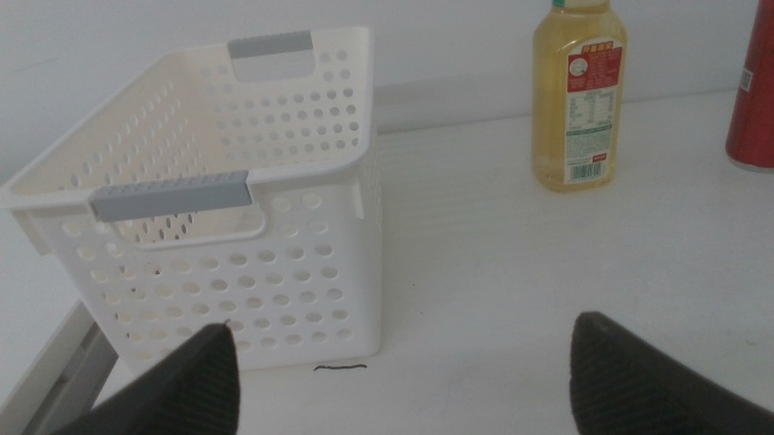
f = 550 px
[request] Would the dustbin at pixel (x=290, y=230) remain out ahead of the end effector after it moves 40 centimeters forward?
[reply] No
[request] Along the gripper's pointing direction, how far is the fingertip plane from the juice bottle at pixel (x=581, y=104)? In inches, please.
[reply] 12.2 inches along the approach axis.
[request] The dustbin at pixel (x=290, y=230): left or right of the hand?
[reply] Left, no doubt.
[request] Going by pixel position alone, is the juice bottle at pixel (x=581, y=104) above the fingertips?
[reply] Yes.
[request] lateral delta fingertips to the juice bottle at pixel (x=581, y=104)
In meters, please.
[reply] 0.141 meters right, more or less.
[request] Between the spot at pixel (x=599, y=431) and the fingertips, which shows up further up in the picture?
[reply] In the picture, the fingertips appear further up.
